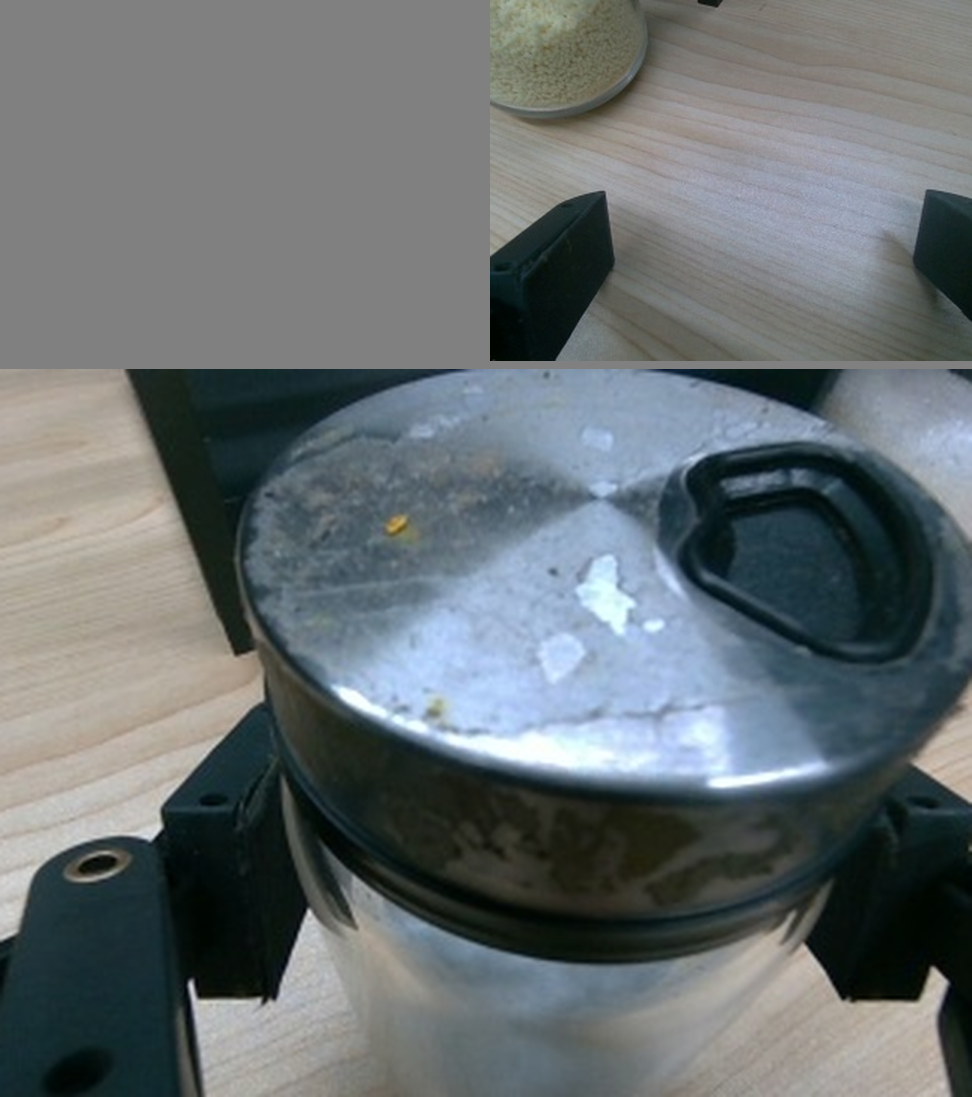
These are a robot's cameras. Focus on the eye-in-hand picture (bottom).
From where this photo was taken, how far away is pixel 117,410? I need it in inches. 10.6 in
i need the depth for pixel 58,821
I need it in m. 0.148 m
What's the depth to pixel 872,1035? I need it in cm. 12.1 cm
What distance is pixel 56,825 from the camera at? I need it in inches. 5.8 in
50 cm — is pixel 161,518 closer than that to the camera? Yes
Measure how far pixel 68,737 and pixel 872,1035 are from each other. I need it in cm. 18.8 cm
